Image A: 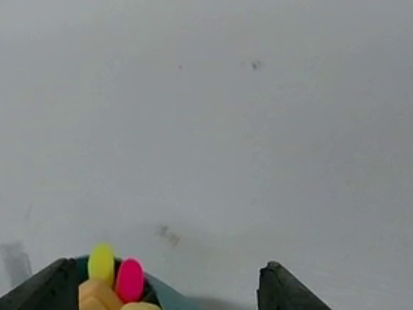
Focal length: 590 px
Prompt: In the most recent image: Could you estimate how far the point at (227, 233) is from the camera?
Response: 45.7 cm

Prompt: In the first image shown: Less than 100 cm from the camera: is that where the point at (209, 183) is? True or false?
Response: true

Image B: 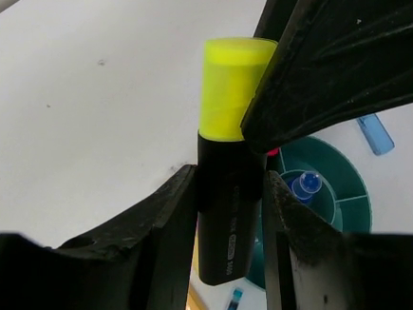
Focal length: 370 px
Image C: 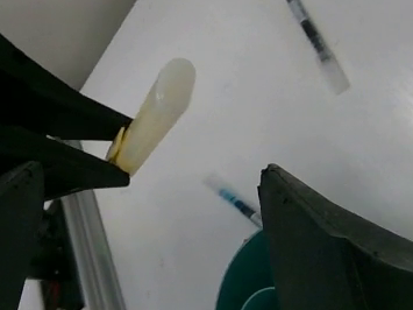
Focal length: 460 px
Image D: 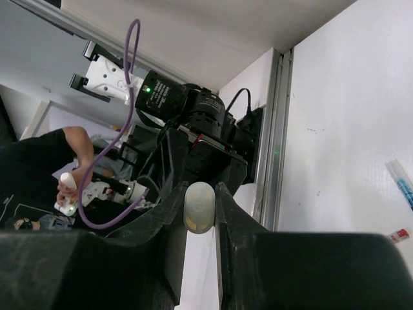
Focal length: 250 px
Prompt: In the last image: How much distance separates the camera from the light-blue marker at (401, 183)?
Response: 30.5 cm

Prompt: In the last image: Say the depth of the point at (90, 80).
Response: 43.5 cm

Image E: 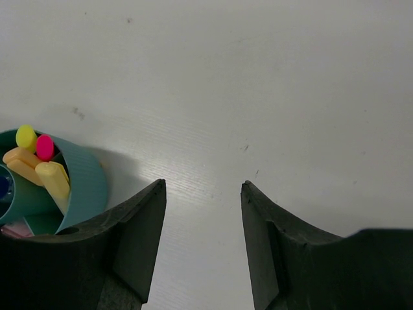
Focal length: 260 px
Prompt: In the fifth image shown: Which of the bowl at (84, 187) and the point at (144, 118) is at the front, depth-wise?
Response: the bowl at (84, 187)

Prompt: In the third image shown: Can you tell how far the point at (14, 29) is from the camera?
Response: 71.3 cm

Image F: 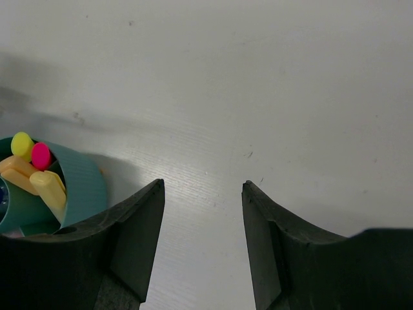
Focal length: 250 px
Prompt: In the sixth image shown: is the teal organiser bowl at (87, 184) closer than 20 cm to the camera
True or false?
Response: false

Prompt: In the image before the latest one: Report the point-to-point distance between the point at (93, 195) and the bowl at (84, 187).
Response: 2.2 cm

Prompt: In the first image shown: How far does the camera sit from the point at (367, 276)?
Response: 38.9 cm

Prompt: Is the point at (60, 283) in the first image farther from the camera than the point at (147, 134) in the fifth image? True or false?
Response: false

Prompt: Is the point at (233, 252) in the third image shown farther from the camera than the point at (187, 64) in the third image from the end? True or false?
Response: false

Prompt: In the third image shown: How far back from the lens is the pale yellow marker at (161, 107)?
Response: 18.4 cm

